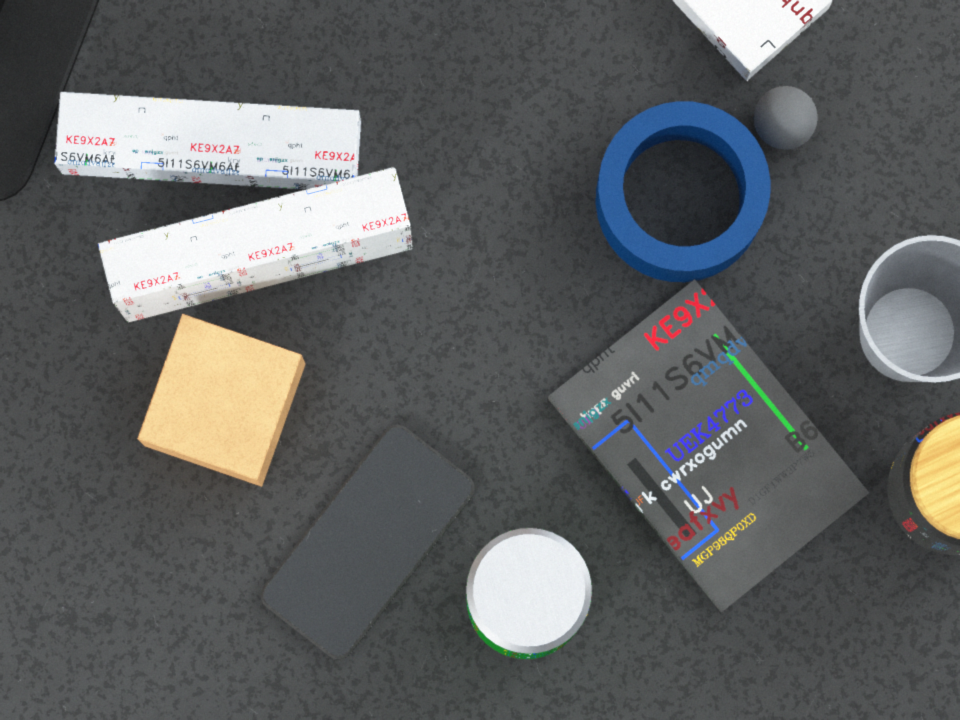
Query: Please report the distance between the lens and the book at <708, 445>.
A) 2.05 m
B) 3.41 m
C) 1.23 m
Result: A)
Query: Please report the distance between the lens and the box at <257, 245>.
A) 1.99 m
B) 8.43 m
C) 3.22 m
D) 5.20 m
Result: A)
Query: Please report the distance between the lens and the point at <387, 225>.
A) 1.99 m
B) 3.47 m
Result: A)
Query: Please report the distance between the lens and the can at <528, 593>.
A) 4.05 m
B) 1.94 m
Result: B)
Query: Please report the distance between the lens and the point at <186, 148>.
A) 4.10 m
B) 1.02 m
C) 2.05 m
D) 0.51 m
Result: C)
